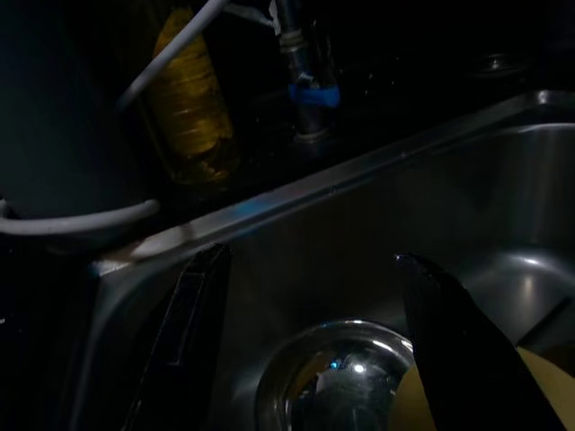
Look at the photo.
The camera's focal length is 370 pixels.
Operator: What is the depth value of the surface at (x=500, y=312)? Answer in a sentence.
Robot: The photo places the surface at (x=500, y=312) at a depth of 414 mm.
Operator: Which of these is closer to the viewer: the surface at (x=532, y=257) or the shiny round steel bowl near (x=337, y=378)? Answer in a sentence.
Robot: Of the surface at (x=532, y=257) and the shiny round steel bowl near (x=337, y=378), the one in front from the camera's view is the shiny round steel bowl near (x=337, y=378).
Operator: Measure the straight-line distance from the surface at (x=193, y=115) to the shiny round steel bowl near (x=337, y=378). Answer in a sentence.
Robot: Taking depth into account, the surface at (x=193, y=115) and the shiny round steel bowl near (x=337, y=378) are 296 mm apart.
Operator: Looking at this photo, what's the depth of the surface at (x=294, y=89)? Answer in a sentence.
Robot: The scene depth at the surface at (x=294, y=89) is 365 mm.
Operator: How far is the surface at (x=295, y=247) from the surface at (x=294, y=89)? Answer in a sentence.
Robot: As the crow flies, the surface at (x=295, y=247) to the surface at (x=294, y=89) is 159 mm.
